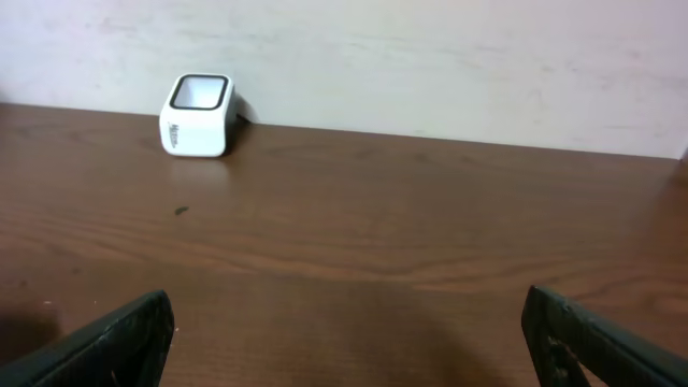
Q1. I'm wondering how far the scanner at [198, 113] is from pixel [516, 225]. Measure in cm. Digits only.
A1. 42.4

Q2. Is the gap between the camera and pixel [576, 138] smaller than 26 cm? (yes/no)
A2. No

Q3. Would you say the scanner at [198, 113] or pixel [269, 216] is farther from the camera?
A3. scanner at [198, 113]

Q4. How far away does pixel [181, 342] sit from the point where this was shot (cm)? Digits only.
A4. 25.4

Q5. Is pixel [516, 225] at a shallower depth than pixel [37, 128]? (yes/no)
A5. Yes

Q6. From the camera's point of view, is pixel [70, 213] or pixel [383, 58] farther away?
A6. pixel [383, 58]

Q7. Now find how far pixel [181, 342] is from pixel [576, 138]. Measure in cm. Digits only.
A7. 64.0

